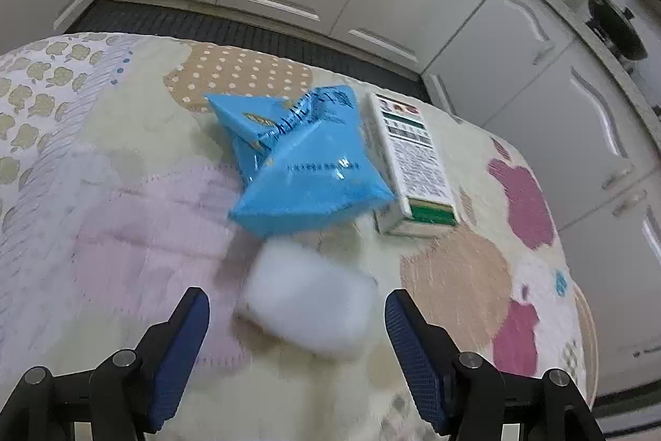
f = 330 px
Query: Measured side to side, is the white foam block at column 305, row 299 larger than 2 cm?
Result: yes
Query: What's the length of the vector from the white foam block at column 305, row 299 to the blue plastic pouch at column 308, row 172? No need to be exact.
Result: 5 cm
